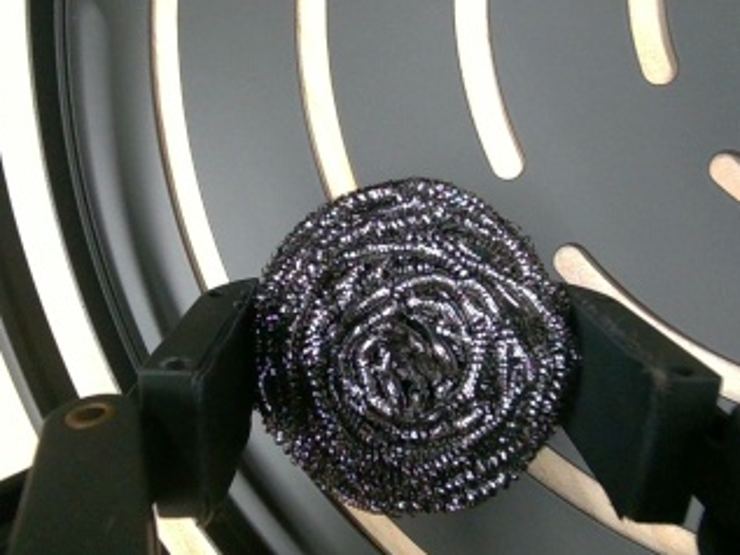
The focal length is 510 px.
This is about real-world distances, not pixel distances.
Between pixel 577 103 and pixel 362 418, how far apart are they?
97 millimetres

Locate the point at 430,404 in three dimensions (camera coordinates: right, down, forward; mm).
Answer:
(8, 18, 70)

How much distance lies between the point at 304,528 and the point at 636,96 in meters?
0.137

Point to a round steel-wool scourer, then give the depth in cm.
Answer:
[414,357], 7.1 cm

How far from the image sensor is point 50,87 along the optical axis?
5.35 inches

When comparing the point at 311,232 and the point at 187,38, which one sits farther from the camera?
the point at 187,38

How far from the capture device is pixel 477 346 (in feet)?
0.233

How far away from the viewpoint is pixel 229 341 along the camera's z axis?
7.1 centimetres

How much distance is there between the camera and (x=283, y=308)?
78 mm

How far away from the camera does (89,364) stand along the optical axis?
139 mm

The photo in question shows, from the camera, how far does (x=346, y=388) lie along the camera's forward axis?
0.235ft

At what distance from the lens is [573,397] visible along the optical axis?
81mm

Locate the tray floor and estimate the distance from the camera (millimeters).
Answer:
[580, 148], 125 millimeters

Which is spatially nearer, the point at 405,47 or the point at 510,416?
the point at 510,416

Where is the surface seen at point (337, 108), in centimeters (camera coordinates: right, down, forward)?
(-0.9, -4.4, 13.0)

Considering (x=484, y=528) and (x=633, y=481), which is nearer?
(x=633, y=481)

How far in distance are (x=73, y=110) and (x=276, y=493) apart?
4.62 inches

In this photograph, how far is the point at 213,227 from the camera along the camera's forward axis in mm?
134

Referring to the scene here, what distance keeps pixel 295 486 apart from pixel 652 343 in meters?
0.097
